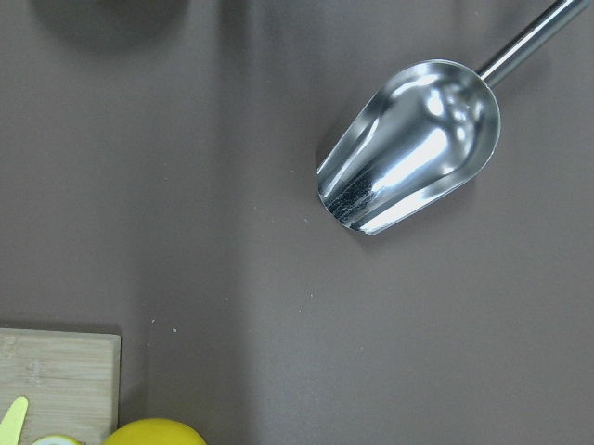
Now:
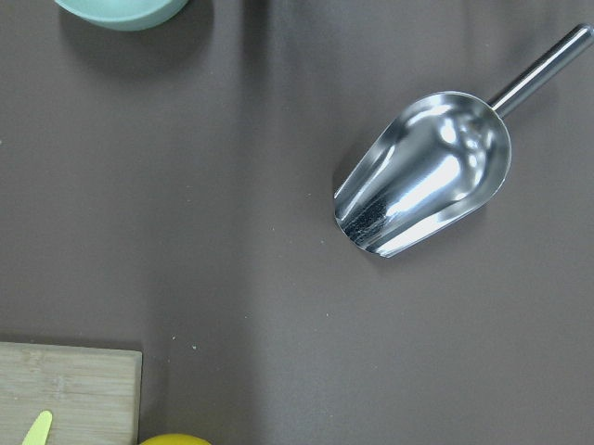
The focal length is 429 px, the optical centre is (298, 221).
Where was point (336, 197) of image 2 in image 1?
[319, 173]
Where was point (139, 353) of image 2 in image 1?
[117, 337]
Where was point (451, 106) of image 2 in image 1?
[438, 76]
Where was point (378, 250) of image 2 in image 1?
[363, 228]
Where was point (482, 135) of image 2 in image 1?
[470, 107]
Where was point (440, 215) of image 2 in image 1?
[427, 190]
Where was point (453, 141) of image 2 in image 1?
[440, 113]
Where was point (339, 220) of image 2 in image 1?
[322, 197]
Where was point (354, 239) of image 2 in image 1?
[338, 217]
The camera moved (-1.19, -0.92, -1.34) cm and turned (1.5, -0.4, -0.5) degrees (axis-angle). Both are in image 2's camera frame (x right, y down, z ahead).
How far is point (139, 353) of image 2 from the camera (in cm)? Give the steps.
Match in image 1: (117, 337)
Lens distortion: small
Corrected for the turn = (117, 337) rotated by (-1.5, 0.4, 0.5) degrees = (118, 347)
Parallax in x = 118 - 139 = -21 px
Pixels from centre = 118 - 298 = -180 px
Depth = (focal length × move right - pixels from centre × move ahead) / parallax = (429 × (-1.19) - (-180) × (-1.34)) / (-21) = (-510.51 - 241.2) / (-21) = -751.71 / (-21) = 35.8 cm
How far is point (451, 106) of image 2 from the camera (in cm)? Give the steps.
Match in image 1: (438, 76)
Lens distortion: small
Corrected for the turn = (438, 76) rotated by (-1.5, 0.4, 0.5) degrees = (441, 89)
Parallax in y = 89 - 106 = -17 px
Pixels from centre = 89 - 221 = -132 px
Depth = (focal length × move down - pixels from centre × move ahead) / parallax = (429 × (-0.92) - (-132) × (-1.34)) / (-17) = (-394.68 - 176.88) / (-17) = -571.56 / (-17) = 33.6 cm
